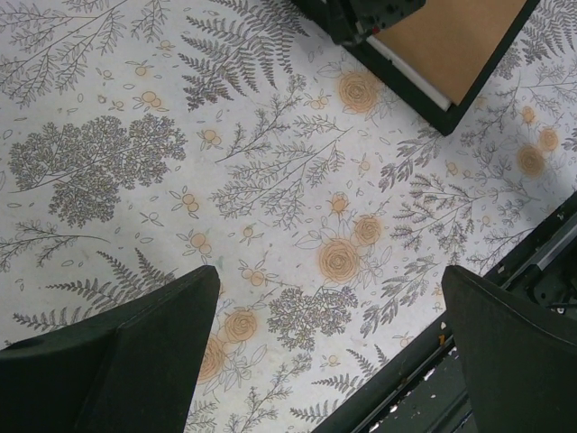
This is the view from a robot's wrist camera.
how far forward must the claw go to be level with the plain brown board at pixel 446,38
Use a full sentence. Only counting the approach direction, the plain brown board at pixel 446,38 is forward of the fingertip plane by 34.3 centimetres.
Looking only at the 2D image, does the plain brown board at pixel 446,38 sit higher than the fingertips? Yes.
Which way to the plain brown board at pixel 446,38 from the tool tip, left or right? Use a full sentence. Compared with the jaws, the plain brown board at pixel 446,38 is off to the right.
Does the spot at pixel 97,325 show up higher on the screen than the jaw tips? No.
